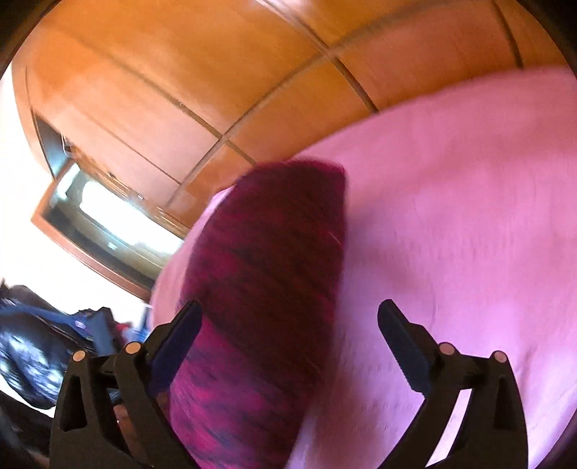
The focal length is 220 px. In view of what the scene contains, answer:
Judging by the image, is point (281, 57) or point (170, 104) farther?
point (170, 104)

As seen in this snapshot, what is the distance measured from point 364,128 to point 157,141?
0.640 m

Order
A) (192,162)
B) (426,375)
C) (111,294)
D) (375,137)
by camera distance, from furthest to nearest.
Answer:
(111,294) > (192,162) > (375,137) > (426,375)

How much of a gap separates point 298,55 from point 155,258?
273.3 centimetres

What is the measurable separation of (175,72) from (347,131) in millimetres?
413

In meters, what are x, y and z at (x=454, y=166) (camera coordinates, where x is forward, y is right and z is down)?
(0.150, 0.152, -0.067)

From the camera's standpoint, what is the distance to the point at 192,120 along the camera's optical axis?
0.491m

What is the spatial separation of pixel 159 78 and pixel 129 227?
2.329 meters

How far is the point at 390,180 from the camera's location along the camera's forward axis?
204mm

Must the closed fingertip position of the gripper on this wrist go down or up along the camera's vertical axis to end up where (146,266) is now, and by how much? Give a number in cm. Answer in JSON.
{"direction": "down", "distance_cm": 30.4}

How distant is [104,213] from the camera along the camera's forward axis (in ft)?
6.497

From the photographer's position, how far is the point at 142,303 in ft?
7.032

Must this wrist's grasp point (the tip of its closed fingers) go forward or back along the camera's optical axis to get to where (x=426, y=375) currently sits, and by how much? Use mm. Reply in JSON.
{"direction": "back", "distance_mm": 75}

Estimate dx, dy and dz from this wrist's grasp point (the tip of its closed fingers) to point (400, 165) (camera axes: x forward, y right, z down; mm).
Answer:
(73, 119, -115)

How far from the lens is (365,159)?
0.250 metres

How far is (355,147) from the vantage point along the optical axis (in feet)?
0.919

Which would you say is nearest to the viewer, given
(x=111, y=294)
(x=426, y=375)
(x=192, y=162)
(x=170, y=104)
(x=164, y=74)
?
(x=426, y=375)

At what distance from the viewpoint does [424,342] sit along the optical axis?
0.065m

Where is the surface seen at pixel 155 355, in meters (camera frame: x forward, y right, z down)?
(0.064, -0.048, 0.042)

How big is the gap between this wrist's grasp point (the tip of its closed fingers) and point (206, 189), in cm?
71.6

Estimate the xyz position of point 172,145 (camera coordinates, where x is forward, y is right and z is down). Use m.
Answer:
(0.599, -0.357, -0.300)

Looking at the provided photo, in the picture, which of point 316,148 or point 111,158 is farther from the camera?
point 111,158

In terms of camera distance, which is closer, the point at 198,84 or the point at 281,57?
the point at 281,57

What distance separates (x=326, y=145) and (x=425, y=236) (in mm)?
257

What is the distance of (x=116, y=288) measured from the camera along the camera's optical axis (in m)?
1.972

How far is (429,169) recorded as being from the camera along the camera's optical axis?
17.1 centimetres

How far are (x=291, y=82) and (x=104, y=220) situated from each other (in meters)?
2.792
